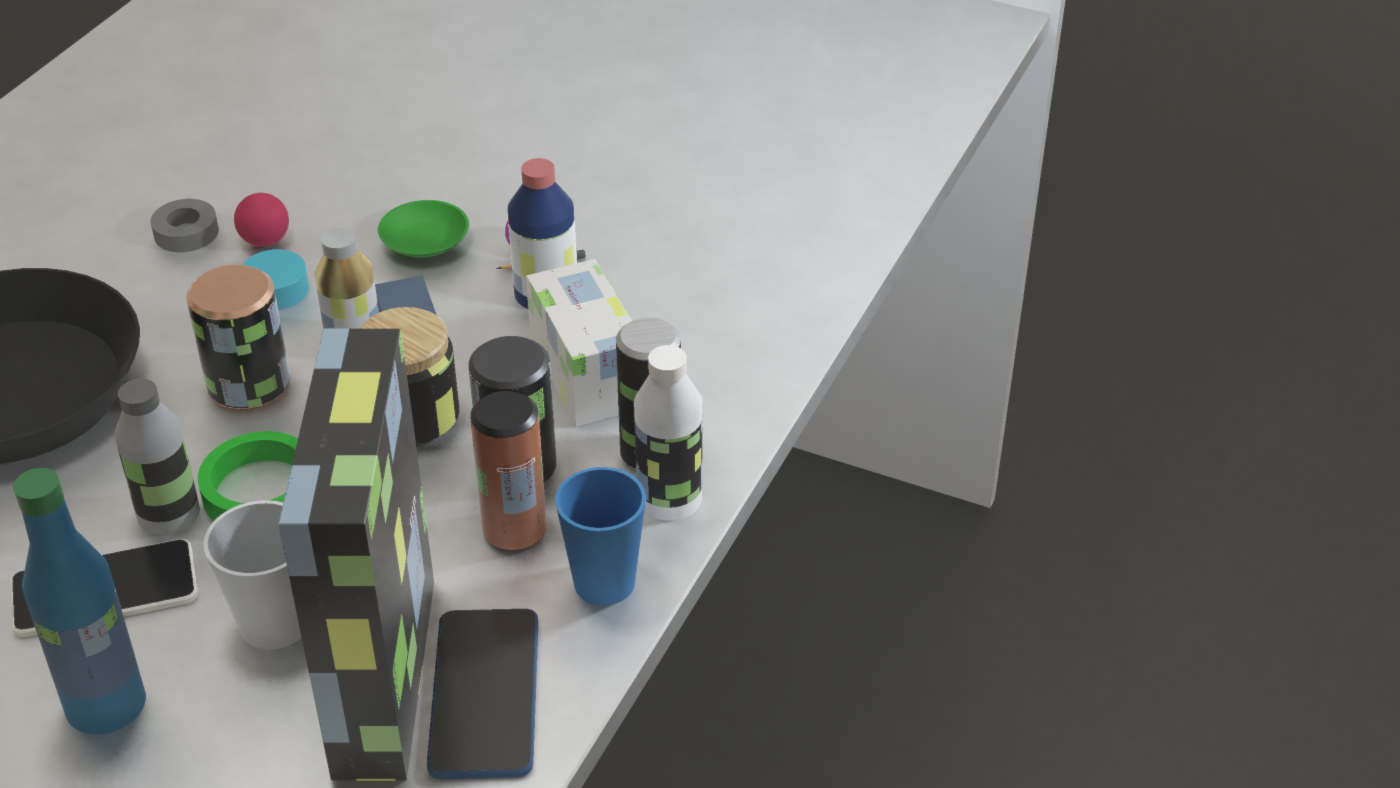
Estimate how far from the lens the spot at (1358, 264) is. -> approximately 3.16 meters
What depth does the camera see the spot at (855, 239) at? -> approximately 1.90 meters
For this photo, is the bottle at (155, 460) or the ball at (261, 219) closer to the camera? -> the bottle
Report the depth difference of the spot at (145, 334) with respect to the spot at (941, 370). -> approximately -0.83 meters
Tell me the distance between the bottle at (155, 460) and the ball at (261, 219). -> approximately 0.38 meters
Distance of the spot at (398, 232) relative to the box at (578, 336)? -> approximately 0.32 meters
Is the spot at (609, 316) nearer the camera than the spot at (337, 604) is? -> no
